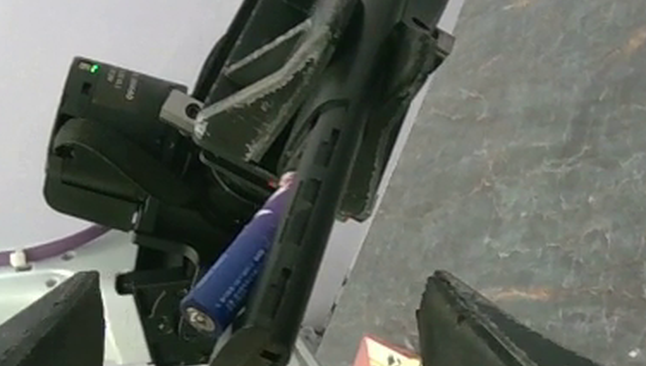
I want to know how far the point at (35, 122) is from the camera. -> About 27.8 inches.
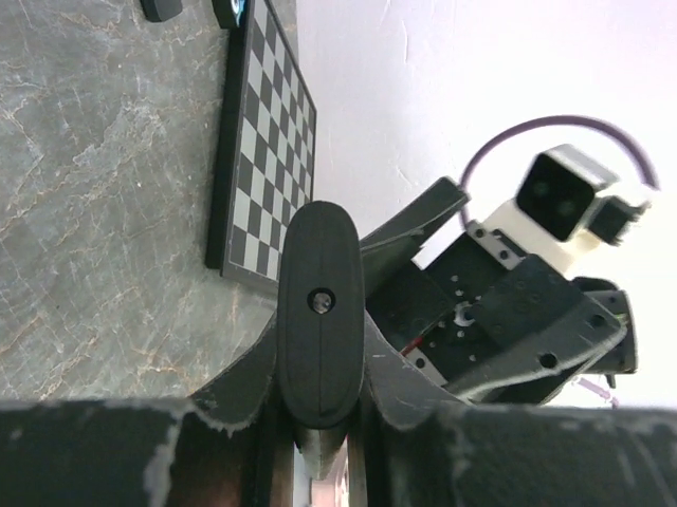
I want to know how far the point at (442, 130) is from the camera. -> About 29.2 inches.
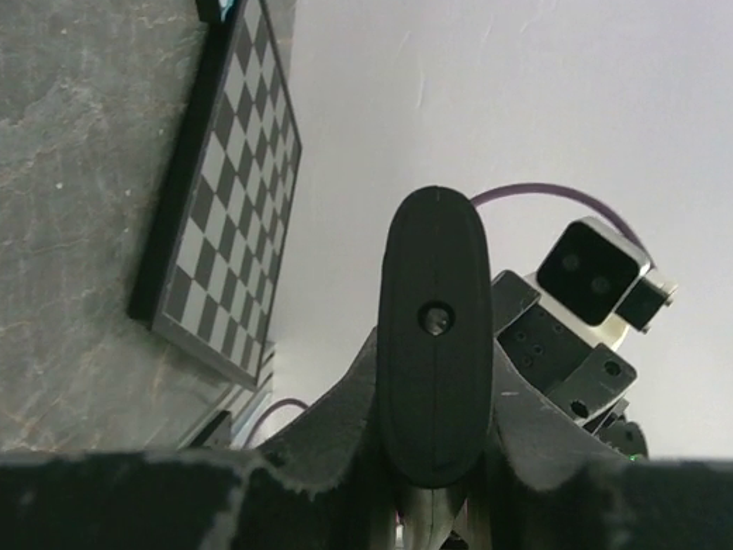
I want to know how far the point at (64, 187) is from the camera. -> About 13.1 inches.
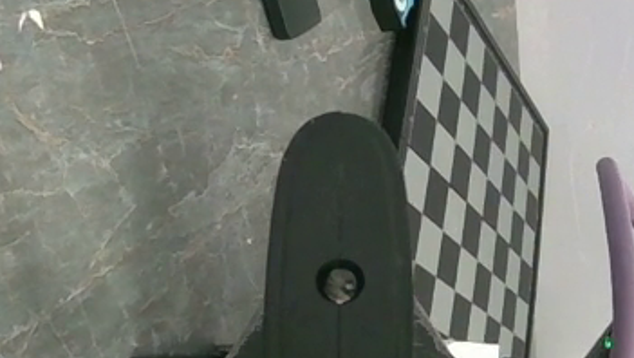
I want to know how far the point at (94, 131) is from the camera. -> About 13.1 inches.
